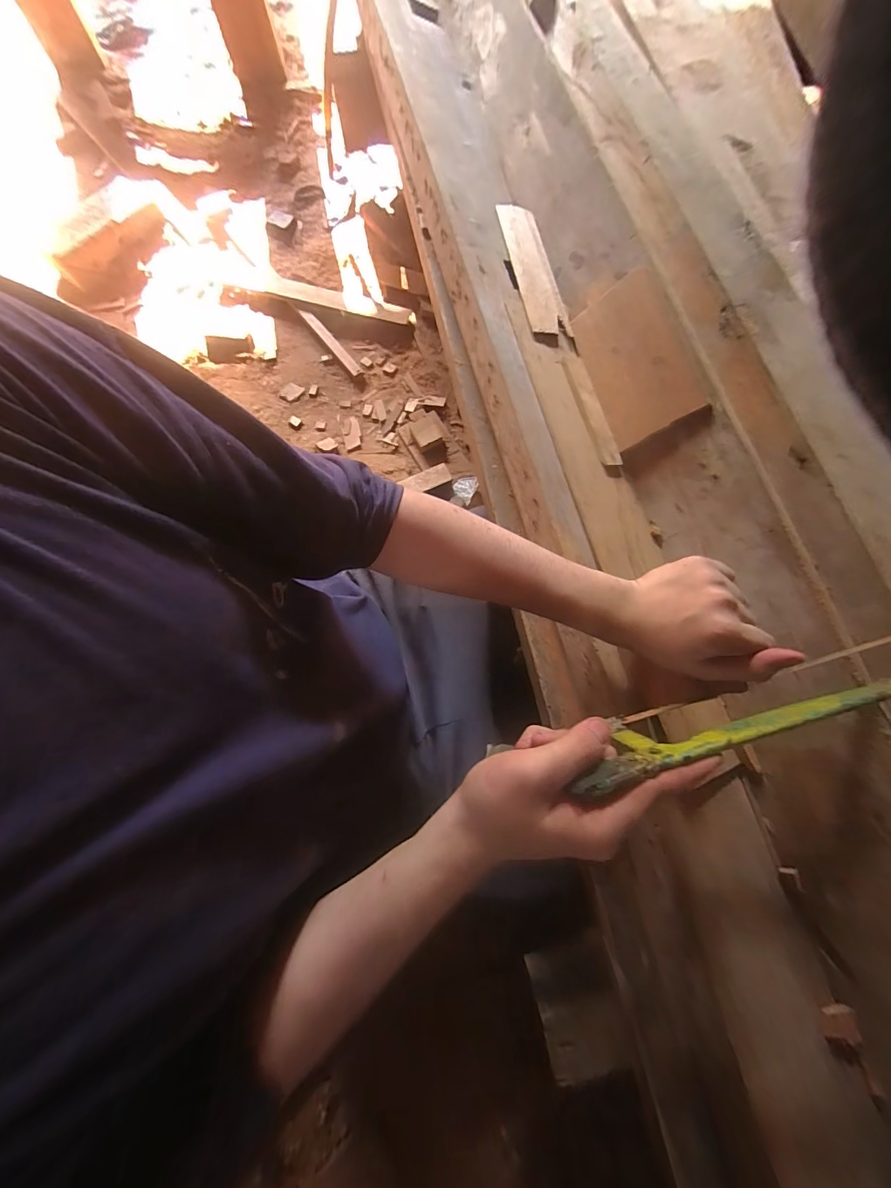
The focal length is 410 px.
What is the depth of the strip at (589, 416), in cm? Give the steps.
Edge pixels: (565, 350), (614, 470)
Actual size ≈ 17.1 cm
Size in the image = √((614 - 565)² + (470 - 350)²) = 130 px
Distance = focal length · actual size / size in the image = 410 · 17.1 / 130 = 53.9 cm
